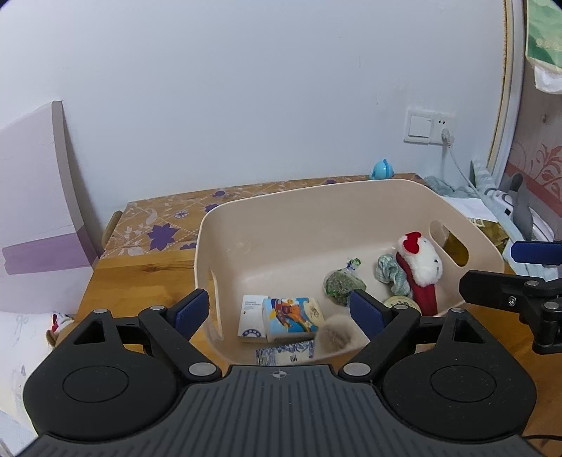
**Question:** How far off is the point at x=392, y=57 from whoever took this picture? Report lengths in inches. Number only.
**Answer:** 17.7

**Question:** depth of the point at x=107, y=233
Report lengths in inches. Number only.
**Answer:** 17.7

**Question:** How far back from the lens is the beige bin at x=316, y=196? Report lengths in inches. Number only.
**Answer:** 12.7

**Question:** For the point at x=468, y=214 and the point at x=483, y=152, which is farther from the camera?
**Answer:** point at x=483, y=152

**Question:** How far off is the point at x=377, y=253 from whoever took this picture? Report lengths in inches. Number only.
**Answer:** 14.8

**Question:** Order the point at x=387, y=53 and the point at x=212, y=8 by distance to the camera: which is closest?
**Answer:** point at x=212, y=8

**Question:** The beige bin at x=316, y=196 from the point at x=468, y=214, distance? Report lengths in inches. Number only.
**Answer:** 10.6

